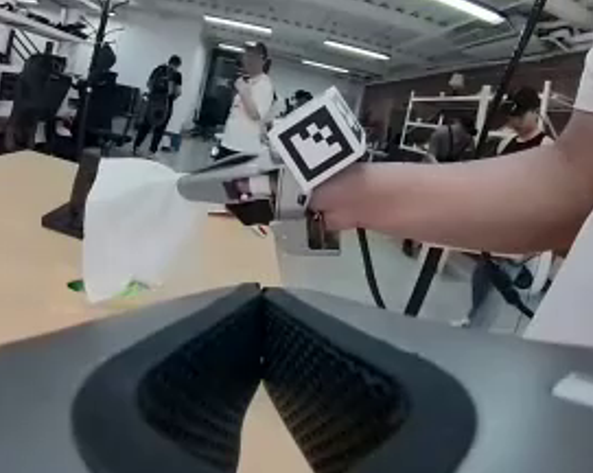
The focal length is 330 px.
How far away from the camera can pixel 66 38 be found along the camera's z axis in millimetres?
2447

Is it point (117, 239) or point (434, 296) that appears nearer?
point (117, 239)

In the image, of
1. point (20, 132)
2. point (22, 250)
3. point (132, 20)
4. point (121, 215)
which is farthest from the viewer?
point (132, 20)

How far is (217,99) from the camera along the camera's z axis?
15.801 ft

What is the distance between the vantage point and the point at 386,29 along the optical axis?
4275 mm

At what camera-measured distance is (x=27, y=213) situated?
2.156ft

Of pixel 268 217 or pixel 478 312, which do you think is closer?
pixel 268 217

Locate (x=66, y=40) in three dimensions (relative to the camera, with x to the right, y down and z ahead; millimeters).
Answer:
(-2397, -1885, 2500)

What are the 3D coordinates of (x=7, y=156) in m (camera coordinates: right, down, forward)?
(-1.045, -0.219, 0.924)

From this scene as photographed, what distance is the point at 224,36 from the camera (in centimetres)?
440.3

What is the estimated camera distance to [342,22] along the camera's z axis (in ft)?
13.88

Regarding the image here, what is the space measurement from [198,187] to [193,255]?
1.514 ft

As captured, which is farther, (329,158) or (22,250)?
(22,250)

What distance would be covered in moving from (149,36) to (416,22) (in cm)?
411.5

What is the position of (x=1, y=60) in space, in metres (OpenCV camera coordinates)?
(-2.419, -1.259, 1.799)

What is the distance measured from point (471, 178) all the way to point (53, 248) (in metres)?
0.72

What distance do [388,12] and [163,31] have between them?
11.420ft

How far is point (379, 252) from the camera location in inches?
131.10

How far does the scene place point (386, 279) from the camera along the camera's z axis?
281.1 cm

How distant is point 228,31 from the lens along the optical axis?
437.8 cm

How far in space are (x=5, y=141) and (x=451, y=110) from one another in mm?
5229

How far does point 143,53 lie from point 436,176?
5.45 metres

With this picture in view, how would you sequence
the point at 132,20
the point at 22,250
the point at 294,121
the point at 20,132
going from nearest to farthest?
1. the point at 294,121
2. the point at 22,250
3. the point at 20,132
4. the point at 132,20
